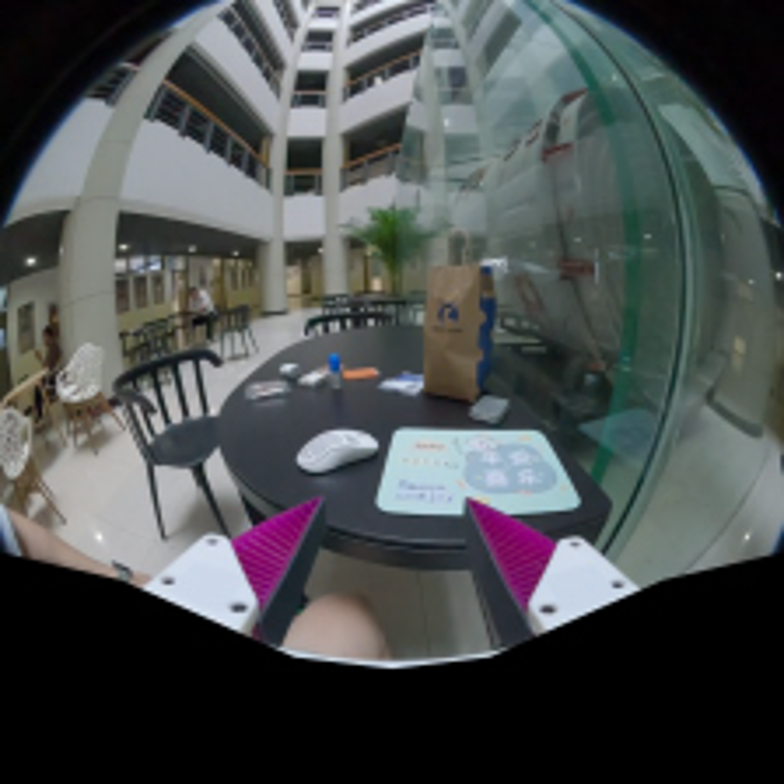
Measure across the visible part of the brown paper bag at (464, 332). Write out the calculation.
Physical span ≈ 14.1 cm
Endpoints: (425, 332), (491, 332)
Apparent span = 491 - 425 = 66 px
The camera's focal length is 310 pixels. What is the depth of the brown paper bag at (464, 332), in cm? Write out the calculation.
Distance = focal length * physical span / apparent span = 310 * 14.1 / 66 = 66.2 cm
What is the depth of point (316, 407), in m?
0.638
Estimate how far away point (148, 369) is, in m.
1.042
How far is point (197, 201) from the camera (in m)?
3.787
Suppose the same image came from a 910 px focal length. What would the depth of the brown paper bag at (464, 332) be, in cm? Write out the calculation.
Distance = focal length * physical span / apparent span = 910 * 14.1 / 66 = 194.4 cm
